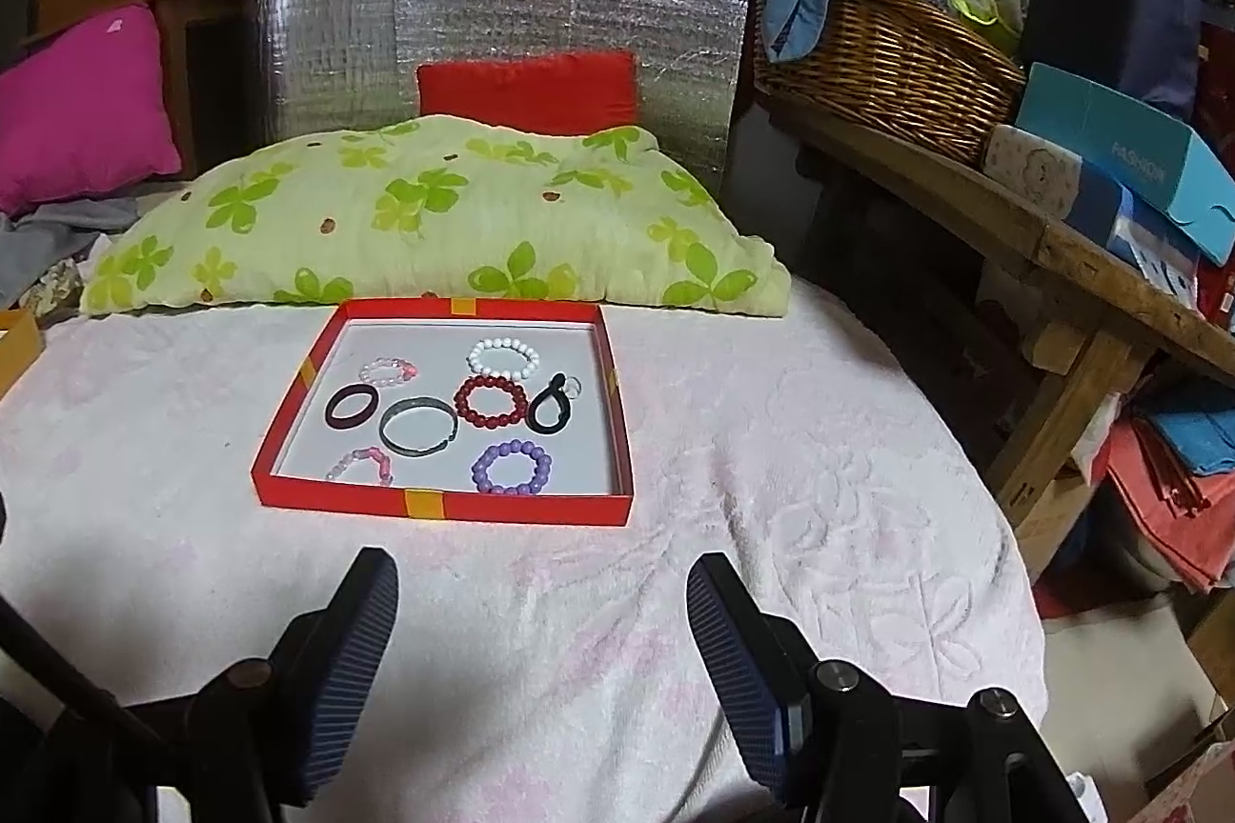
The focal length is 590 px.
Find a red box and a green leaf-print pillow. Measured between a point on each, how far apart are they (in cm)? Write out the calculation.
Red box: pixel (275, 489), depth ≈ 37.7 cm
Green leaf-print pillow: pixel (429, 205), depth ≈ 63.1 cm
Offset across the image ≈ 29.1 cm
Depth offset = 63.1 − 37.7 = 25.4 cm
Total distance = √(offset across the image² + depth offset²) = √(29.1² + 25.4²) = 38.6 cm
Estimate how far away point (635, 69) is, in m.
0.986
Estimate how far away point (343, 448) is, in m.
0.438
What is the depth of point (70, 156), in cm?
65.8
